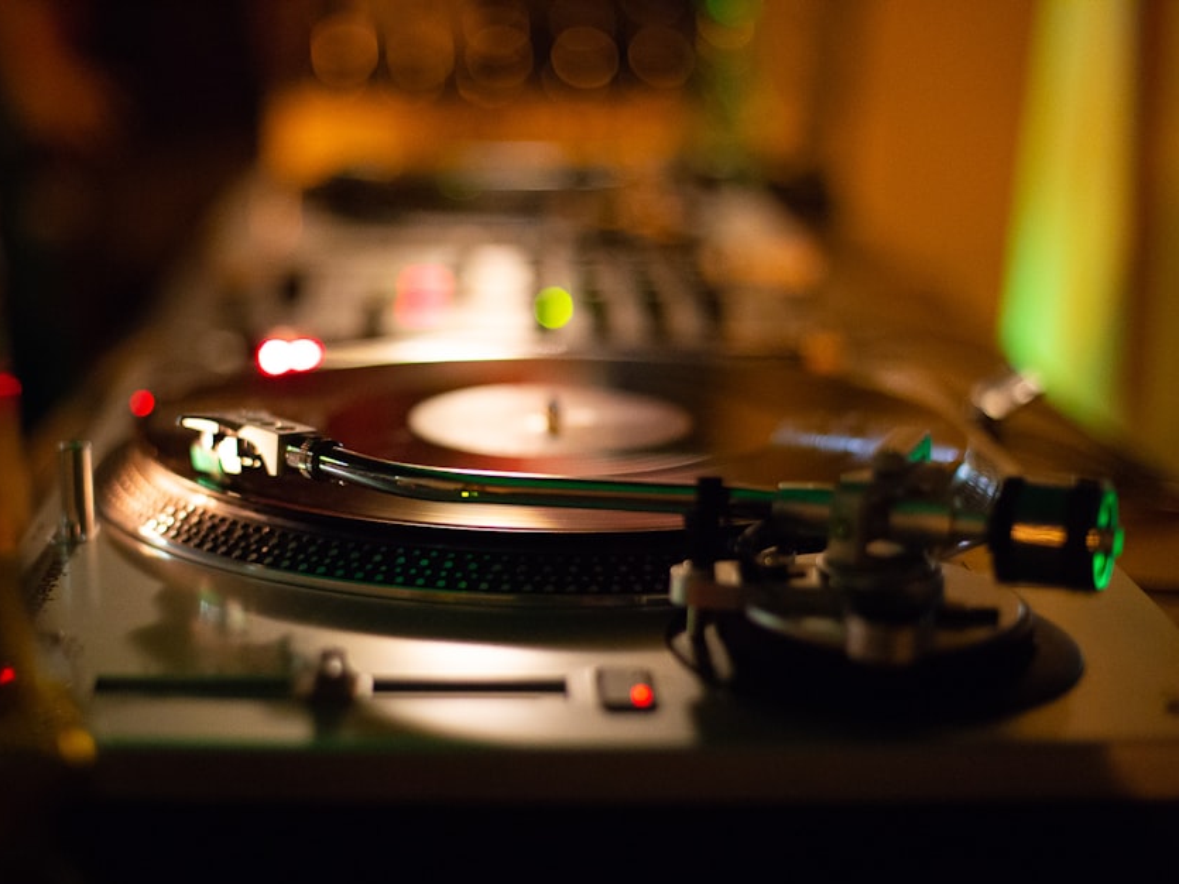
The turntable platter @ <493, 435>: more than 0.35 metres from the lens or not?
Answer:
yep
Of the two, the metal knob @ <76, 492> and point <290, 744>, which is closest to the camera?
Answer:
Point <290, 744> is closest.
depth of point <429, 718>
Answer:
It's 58.6 centimetres away.
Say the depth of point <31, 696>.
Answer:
Looks like 58.7 centimetres.
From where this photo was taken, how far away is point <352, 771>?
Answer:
Roughly 57.0 centimetres.
